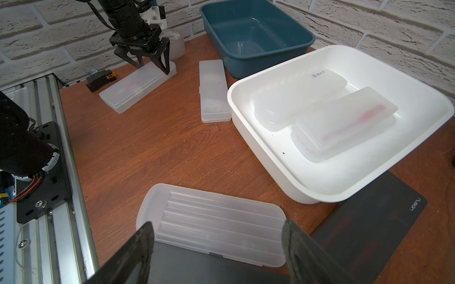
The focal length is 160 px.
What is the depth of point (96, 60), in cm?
50.6
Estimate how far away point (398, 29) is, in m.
0.38
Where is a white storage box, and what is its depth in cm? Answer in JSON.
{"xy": [327, 180], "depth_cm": 27.6}
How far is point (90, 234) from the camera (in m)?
0.24
